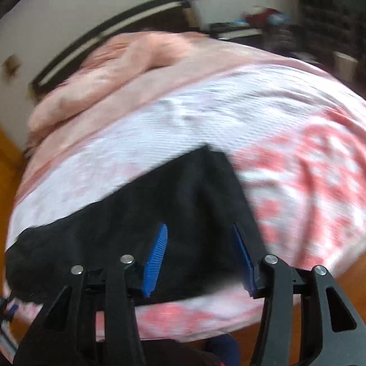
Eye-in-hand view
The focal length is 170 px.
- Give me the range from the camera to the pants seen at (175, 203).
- 24.5 centimetres.
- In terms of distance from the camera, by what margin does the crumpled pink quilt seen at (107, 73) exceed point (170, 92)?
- 25.1 centimetres.
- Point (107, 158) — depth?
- 41.4 centimetres.
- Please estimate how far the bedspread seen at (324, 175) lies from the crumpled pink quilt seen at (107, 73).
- 102.2 centimetres.
